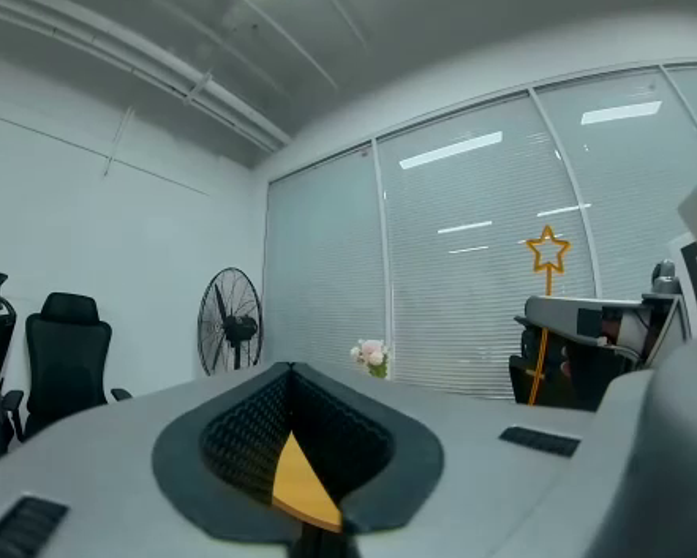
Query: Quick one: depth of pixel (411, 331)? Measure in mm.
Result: About 1452 mm.
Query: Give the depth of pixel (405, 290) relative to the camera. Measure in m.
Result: About 1.497 m.
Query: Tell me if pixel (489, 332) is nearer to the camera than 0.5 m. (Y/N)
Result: N.
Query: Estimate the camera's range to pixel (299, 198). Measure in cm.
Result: About 197.8 cm.
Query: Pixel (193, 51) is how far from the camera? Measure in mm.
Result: About 1349 mm.
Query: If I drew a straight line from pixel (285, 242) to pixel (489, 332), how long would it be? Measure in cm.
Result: About 162.2 cm.
